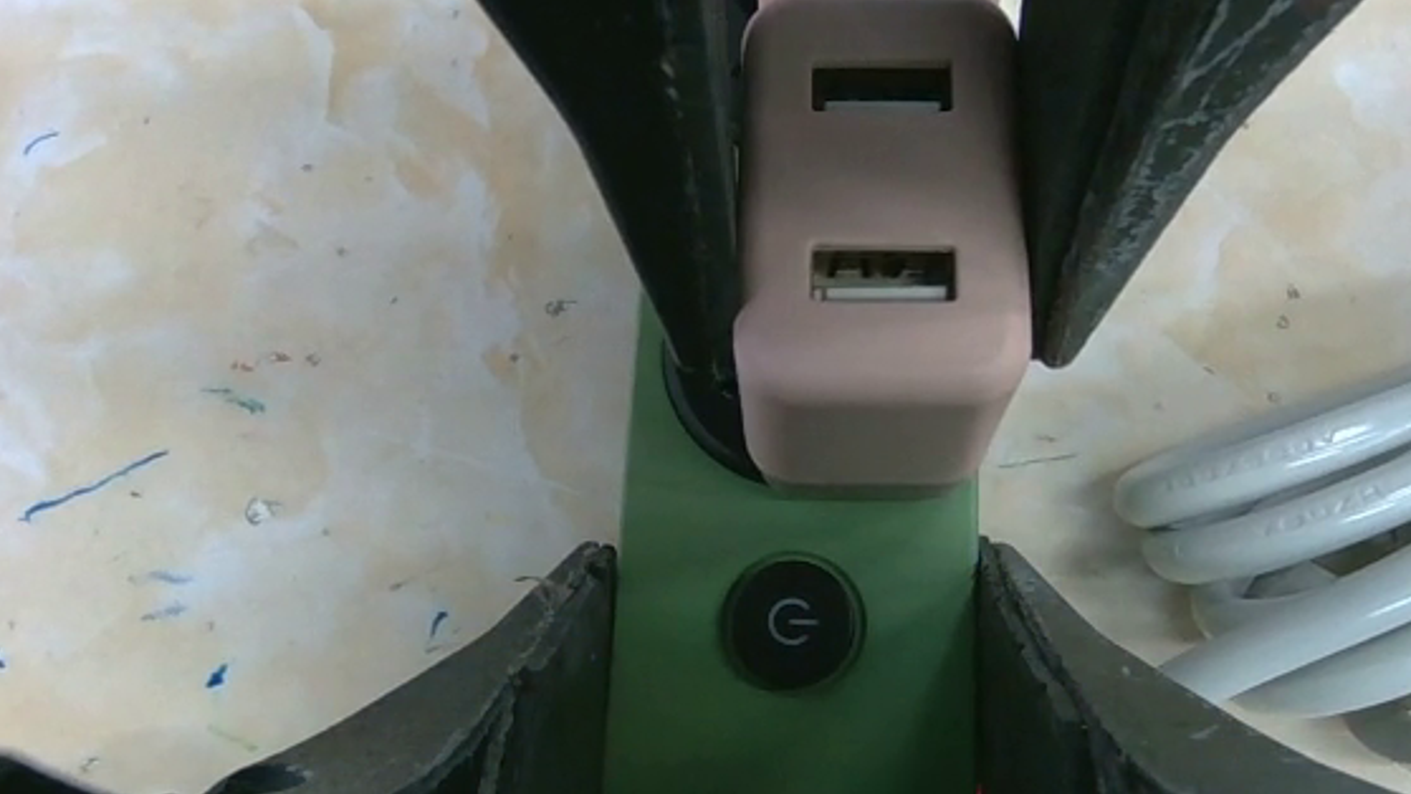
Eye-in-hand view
Once the picture is rotated 180 degrees, which would have the larger top-origin y pixel value, the green power strip at (775, 787) or the round power button at (790, 625)?
(1) the green power strip (2) the round power button
Answer: (2) the round power button
Turn the image upside down: which of the green power strip at (775, 787) or the round power button at (790, 625) would now appear lower?
(1) the green power strip (2) the round power button
Answer: (2) the round power button
